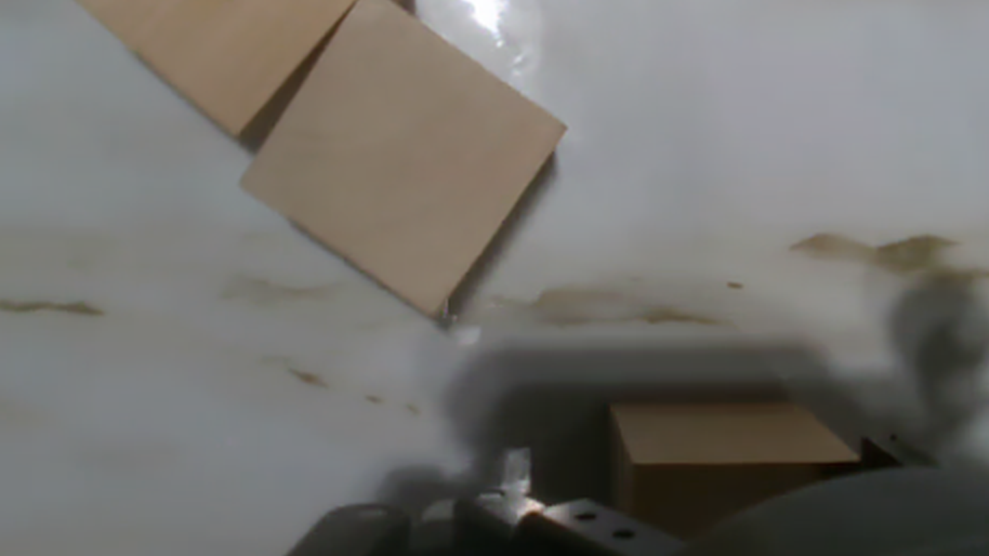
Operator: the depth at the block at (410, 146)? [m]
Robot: 0.196
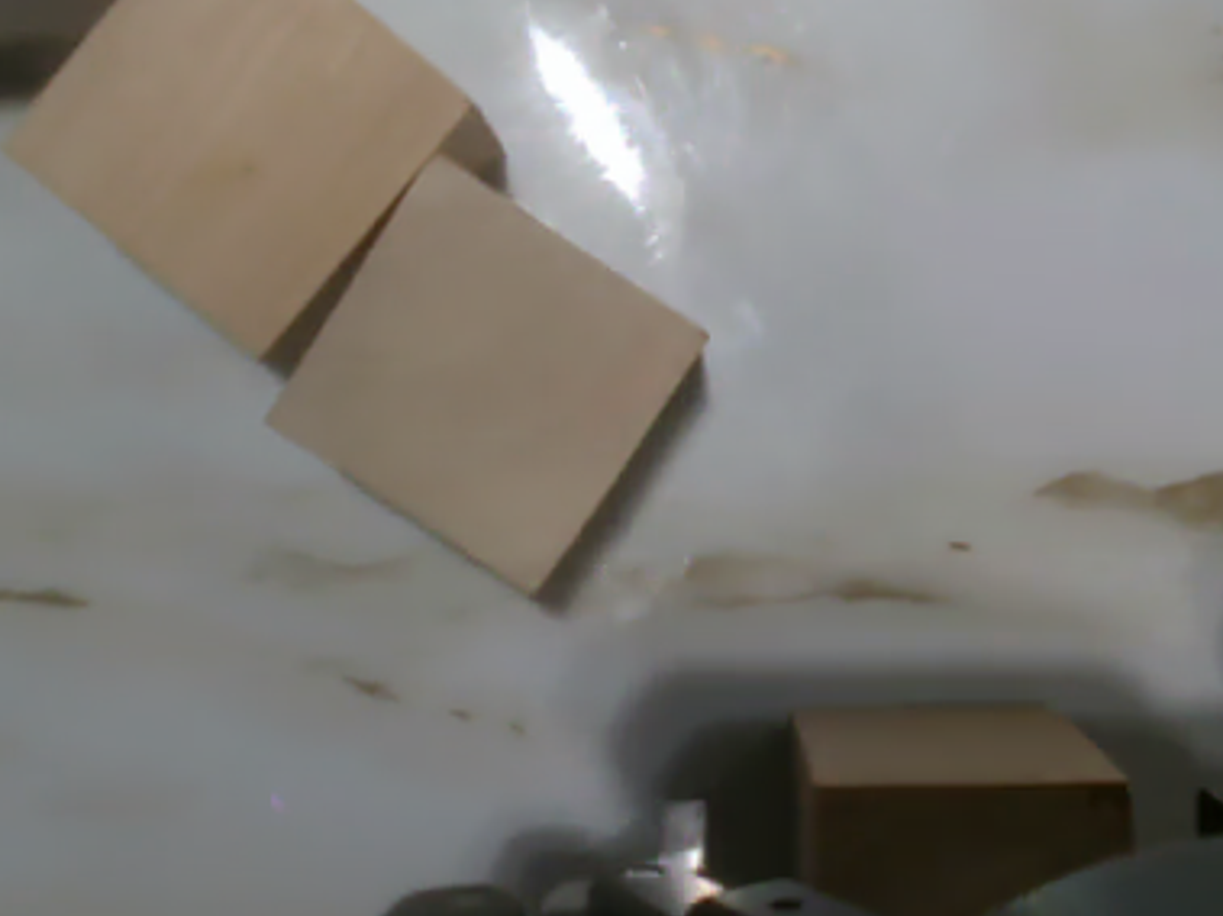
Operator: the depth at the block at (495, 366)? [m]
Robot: 0.215
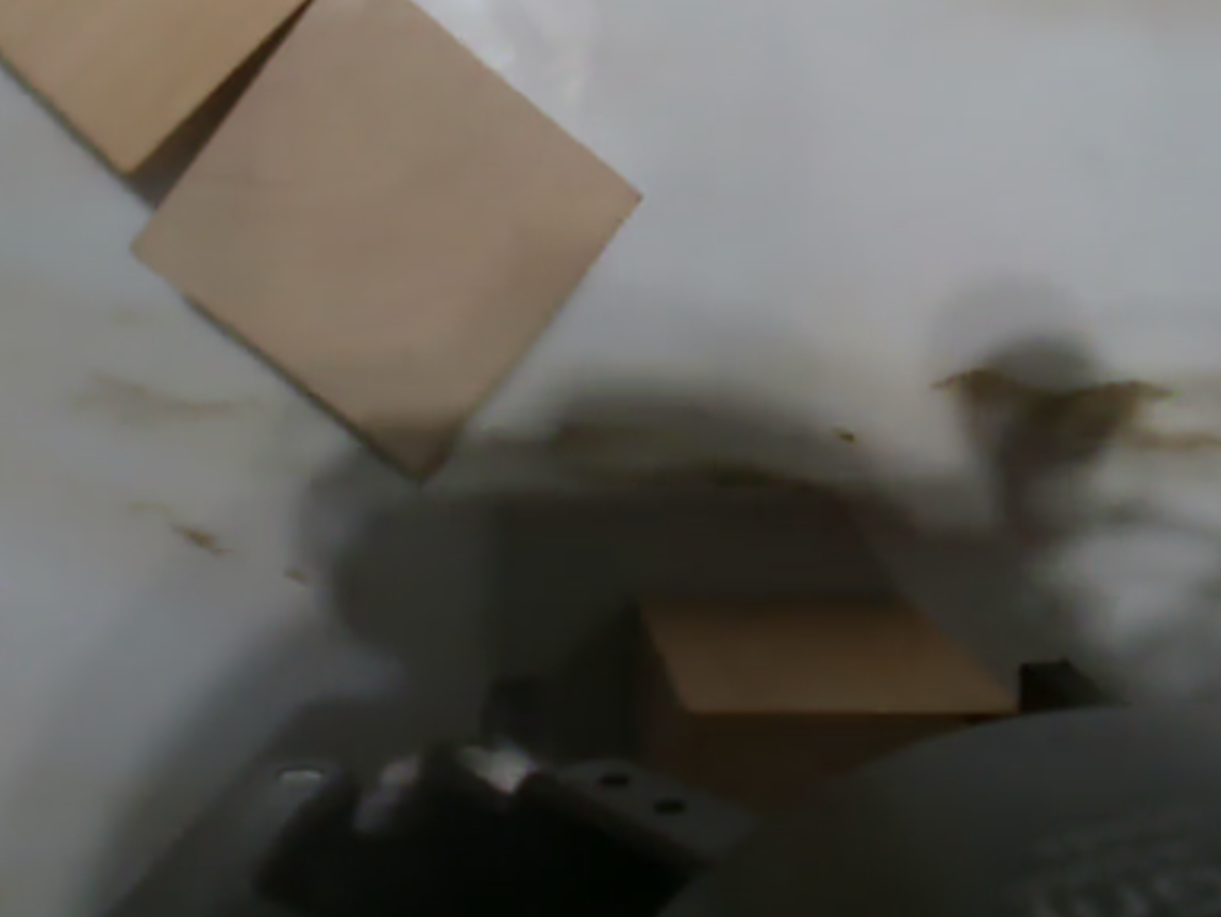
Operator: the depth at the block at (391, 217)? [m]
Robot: 0.186
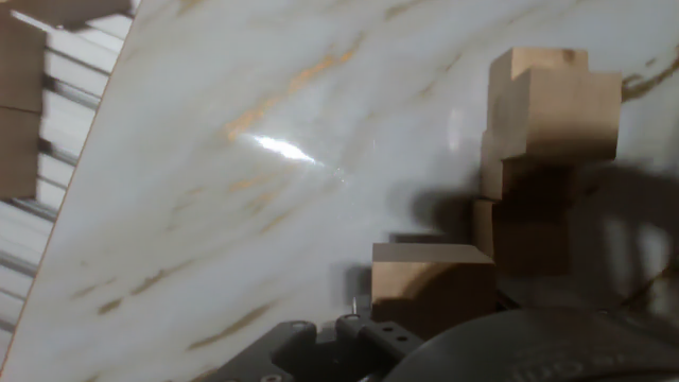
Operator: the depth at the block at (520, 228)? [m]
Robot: 0.307
